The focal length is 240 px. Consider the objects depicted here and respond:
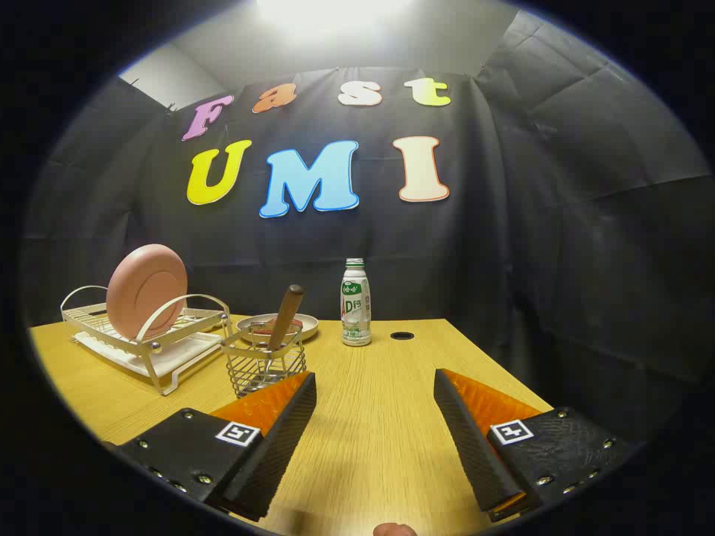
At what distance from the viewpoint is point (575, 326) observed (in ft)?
1.276

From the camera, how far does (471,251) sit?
70.3cm

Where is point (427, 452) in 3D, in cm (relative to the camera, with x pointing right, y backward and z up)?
(5.5, -14.4, -18.2)

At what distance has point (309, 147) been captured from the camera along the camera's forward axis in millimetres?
777

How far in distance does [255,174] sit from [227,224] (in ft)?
0.763

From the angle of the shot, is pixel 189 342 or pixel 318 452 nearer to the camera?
pixel 318 452

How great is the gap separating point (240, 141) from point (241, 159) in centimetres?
12.1

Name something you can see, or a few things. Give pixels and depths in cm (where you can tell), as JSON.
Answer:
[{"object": "black cloth wall", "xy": [566, 246], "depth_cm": 44.0}, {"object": "small white bottle", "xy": [355, 301], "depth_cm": 47.1}, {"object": "plate", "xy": [147, 292]}, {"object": "wire basket", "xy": [265, 362]}, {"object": "wooden table", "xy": [372, 416], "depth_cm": 21.8}, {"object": "shallow dish", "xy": [309, 326]}]

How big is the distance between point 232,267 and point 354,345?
561mm

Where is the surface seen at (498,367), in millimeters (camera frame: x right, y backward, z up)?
(219, -307, -179)

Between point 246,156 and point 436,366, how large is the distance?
1001mm

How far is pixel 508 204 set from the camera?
686mm

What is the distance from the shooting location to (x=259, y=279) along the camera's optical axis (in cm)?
77.3

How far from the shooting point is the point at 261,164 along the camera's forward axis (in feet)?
2.606

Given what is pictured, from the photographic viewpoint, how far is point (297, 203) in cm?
77.0

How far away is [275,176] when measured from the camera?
2.579ft

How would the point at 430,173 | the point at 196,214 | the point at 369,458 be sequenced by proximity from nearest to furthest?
the point at 369,458, the point at 430,173, the point at 196,214

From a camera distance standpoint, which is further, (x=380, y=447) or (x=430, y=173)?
(x=430, y=173)
